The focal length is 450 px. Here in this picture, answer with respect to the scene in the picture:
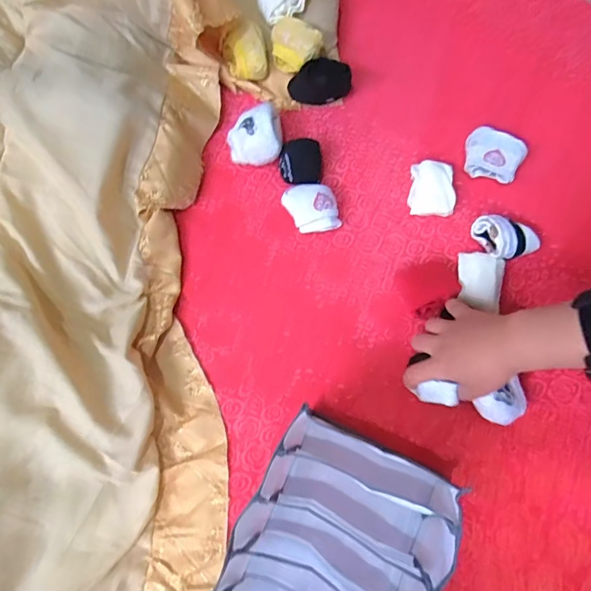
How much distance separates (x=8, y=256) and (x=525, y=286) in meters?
0.641

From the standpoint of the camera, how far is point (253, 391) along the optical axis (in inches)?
22.03

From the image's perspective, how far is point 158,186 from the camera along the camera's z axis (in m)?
0.587

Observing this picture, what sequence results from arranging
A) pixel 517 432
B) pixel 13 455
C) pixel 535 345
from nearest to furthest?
pixel 535 345 < pixel 13 455 < pixel 517 432

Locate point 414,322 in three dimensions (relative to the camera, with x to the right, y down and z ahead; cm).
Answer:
(15.0, 3.4, 56.5)

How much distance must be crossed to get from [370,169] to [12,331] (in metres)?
0.493

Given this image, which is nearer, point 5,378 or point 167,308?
point 5,378

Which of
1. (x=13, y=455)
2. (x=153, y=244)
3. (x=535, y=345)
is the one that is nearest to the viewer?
(x=535, y=345)

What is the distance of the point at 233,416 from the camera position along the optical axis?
55.0 centimetres

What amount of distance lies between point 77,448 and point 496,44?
81.2 cm

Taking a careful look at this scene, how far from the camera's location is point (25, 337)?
496 mm

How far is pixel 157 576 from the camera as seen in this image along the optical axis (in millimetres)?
497

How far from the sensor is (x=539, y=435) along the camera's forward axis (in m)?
0.521

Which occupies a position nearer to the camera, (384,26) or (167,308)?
(167,308)

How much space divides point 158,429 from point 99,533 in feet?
0.401

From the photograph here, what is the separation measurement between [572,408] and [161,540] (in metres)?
0.500

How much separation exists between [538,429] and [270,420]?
1.031 feet

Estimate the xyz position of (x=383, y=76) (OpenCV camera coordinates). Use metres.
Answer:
(0.136, -0.338, 0.692)

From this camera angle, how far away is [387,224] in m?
0.614

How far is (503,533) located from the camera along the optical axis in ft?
1.615

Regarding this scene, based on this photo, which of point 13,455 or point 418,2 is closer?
point 13,455

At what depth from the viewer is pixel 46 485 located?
486 millimetres

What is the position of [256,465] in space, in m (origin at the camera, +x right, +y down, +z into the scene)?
(-0.047, 0.200, 0.530)
